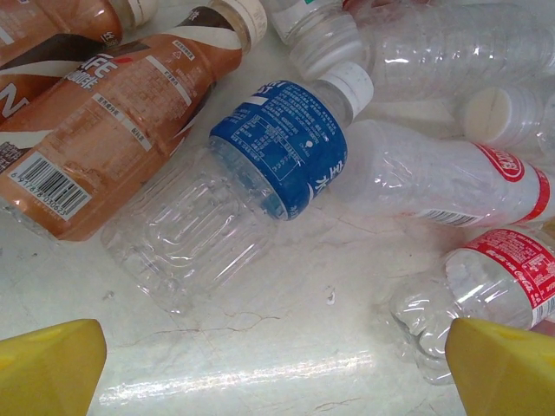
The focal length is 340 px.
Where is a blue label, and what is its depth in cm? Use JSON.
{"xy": [286, 132], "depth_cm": 15.7}
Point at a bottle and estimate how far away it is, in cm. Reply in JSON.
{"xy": [133, 100], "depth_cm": 14.7}
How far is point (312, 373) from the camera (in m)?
0.221
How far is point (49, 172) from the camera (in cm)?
13.2
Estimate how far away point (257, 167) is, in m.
0.153
